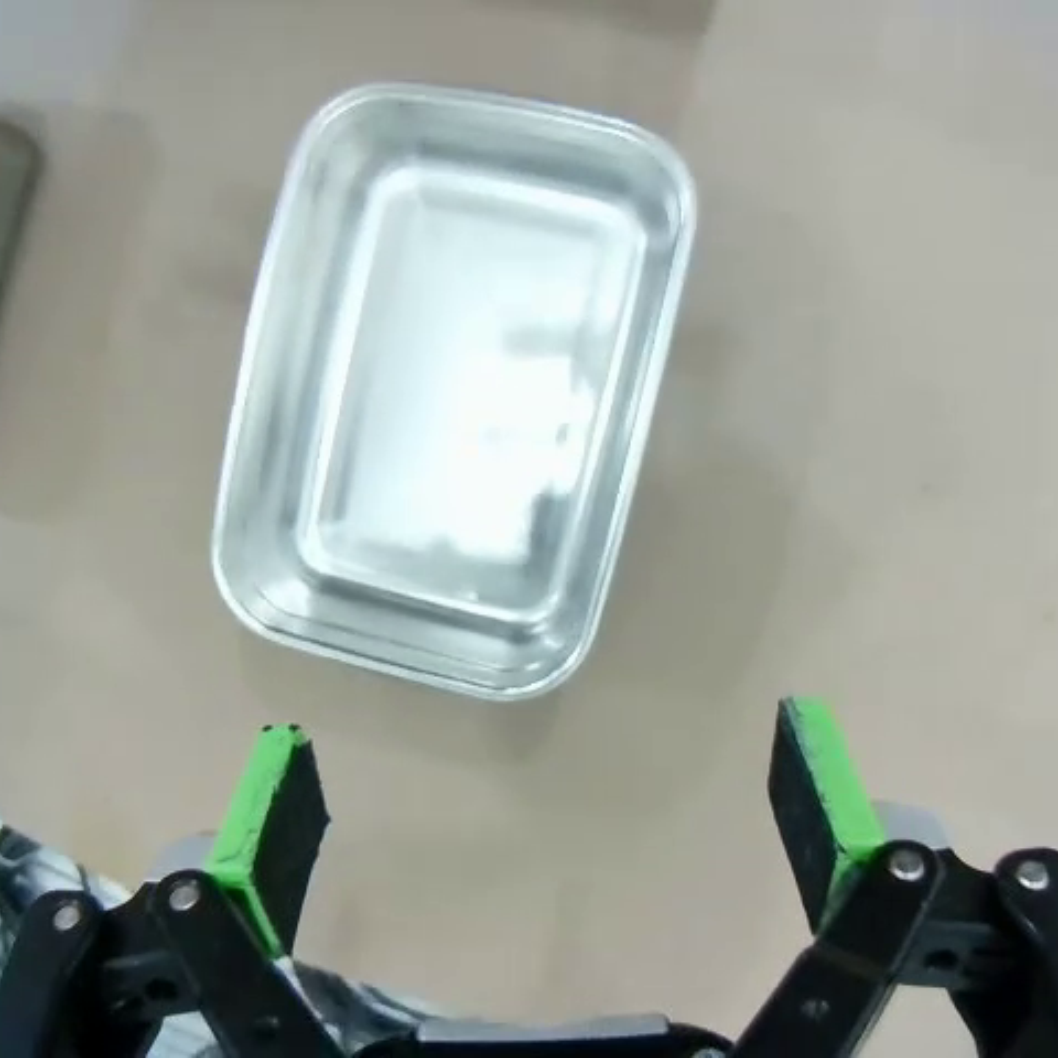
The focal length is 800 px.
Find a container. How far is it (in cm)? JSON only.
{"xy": [466, 303], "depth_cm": 28.0}
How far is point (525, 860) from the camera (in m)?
0.318
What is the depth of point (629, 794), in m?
0.309
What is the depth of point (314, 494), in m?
0.294
